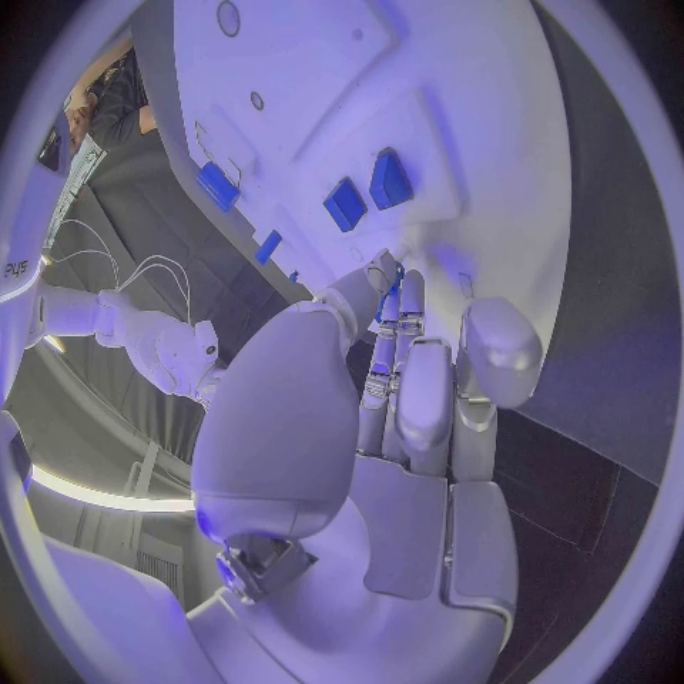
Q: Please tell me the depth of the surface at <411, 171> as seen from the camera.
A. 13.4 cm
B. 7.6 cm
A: B
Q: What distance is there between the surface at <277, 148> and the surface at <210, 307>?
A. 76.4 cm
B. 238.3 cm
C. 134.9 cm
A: C
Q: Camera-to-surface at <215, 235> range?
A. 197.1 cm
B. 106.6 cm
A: B
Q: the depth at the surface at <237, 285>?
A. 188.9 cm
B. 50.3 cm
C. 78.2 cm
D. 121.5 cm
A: D
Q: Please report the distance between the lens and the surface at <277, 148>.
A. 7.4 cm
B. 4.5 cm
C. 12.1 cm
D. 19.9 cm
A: C
